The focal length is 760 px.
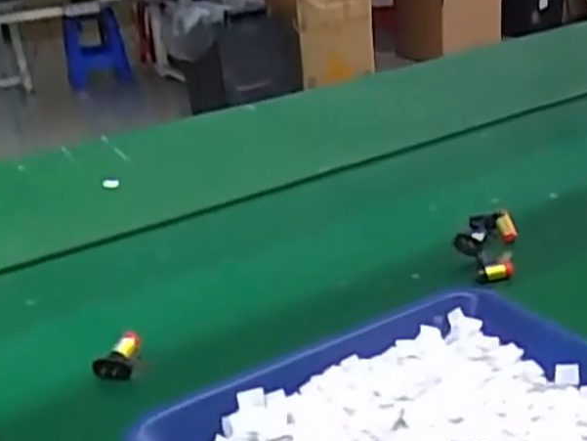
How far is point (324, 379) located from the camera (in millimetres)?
606

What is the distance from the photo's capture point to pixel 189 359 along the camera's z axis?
76.7 centimetres

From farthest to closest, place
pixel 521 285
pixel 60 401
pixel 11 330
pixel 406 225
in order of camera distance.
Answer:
pixel 406 225 > pixel 11 330 > pixel 521 285 > pixel 60 401

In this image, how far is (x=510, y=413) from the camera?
0.537 meters

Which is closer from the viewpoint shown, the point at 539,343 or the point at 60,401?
the point at 539,343

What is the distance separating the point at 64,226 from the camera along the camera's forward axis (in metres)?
1.250

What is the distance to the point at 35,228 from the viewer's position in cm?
124.8

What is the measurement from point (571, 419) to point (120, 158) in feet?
2.775

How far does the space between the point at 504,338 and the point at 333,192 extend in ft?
1.701

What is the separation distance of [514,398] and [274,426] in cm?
17.9

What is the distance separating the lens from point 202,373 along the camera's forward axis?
2.500 feet

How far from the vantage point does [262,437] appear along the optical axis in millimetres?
561

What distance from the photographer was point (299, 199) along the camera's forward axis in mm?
1089

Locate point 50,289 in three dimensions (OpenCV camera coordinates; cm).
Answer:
(-25.0, 7.2, 83.4)

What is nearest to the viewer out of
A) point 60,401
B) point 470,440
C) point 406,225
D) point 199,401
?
point 470,440

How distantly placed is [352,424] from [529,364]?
0.159 metres

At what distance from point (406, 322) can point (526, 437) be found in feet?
0.574

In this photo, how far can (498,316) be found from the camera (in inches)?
25.37

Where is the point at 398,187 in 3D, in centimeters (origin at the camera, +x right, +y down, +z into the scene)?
(16.1, -5.1, 116.6)

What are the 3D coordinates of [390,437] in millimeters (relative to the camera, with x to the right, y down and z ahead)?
(68, 152, 531)

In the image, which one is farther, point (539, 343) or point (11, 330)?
point (11, 330)

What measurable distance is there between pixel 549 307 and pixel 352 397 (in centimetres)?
27.1

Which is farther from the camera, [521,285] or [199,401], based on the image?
[521,285]
